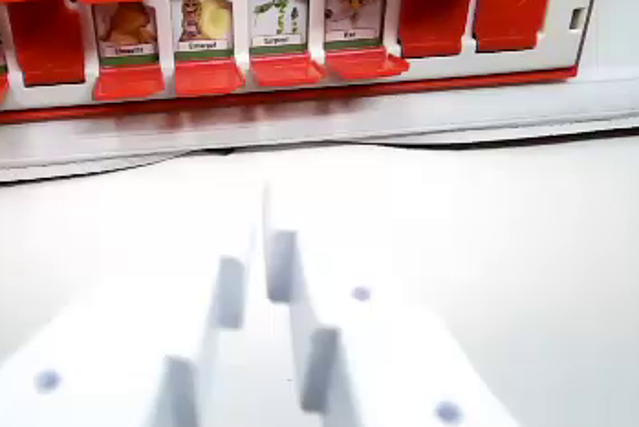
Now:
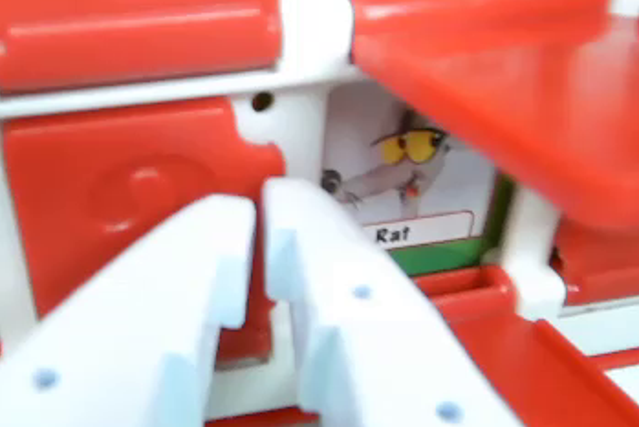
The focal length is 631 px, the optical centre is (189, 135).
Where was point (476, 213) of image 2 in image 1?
[376, 29]
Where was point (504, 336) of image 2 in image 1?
[378, 58]
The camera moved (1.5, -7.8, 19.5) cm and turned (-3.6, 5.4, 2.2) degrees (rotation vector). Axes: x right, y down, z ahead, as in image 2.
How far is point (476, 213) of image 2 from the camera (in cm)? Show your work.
Same point in image 1: (376, 29)
Lens distortion: small
With the camera's turn undone = (376, 29) rotated by (3.6, -5.4, -2.2) degrees = (310, -15)
Shift in y = -15 - 213 = -228 px
Pixels from centre = -15 - 135 = -150 px
Depth = (focal length × move down - pixels from centre × move ahead) / shift = (631 × (-7.8) - (-150) × 19.5) / (-228) = (-4921.8 - (-2925)) / (-228) = -1996.8 / (-228) = 8.8 cm
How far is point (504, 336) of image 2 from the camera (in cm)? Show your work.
Same point in image 1: (378, 58)
Lens distortion: small
With the camera's turn undone = (378, 58) rotated by (3.6, -5.4, -2.2) degrees = (313, 14)
Shift in y = 14 - 336 = -322 px
Pixels from centre = 14 - 135 = -121 px
Depth = (focal length × move down - pixels from centre × move ahead) / shift = (631 × (-7.8) - (-121) × 19.5) / (-322) = (-4921.8 - (-2359.5)) / (-322) = -2562.3 / (-322) = 8.0 cm
